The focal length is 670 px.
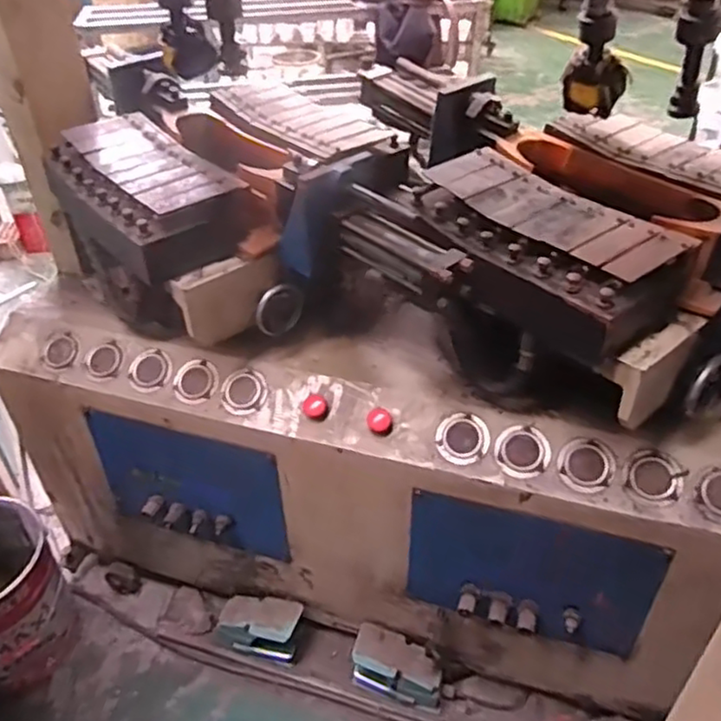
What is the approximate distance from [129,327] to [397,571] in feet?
2.41

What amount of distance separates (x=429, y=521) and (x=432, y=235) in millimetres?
524

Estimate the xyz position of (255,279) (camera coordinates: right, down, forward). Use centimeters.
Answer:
(-18.5, -14.2, 117.7)

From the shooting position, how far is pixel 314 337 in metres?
1.31

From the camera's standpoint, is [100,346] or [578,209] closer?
[578,209]

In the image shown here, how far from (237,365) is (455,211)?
1.678ft

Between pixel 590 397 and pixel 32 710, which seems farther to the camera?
pixel 32 710

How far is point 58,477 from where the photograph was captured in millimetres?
1605

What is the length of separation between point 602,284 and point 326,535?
776mm

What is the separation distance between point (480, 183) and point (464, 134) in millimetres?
213

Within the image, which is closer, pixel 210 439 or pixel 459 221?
pixel 459 221

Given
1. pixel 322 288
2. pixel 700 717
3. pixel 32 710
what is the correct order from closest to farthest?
pixel 700 717, pixel 322 288, pixel 32 710

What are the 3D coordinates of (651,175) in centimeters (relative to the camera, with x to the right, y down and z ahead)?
(49.9, -31.7, 115.0)

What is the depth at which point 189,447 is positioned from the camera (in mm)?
1341

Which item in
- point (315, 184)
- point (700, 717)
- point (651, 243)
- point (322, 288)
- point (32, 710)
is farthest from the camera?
point (32, 710)

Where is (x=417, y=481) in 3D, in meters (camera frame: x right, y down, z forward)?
(0.098, 0.208, 1.156)

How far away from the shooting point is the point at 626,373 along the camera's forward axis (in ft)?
3.06

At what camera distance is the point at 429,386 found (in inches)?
47.22

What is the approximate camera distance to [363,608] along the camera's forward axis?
1.51 m

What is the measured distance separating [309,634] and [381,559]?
1.245ft

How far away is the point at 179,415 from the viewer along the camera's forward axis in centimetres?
127.3

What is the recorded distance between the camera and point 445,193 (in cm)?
107.2

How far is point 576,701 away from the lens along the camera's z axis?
153.9 centimetres
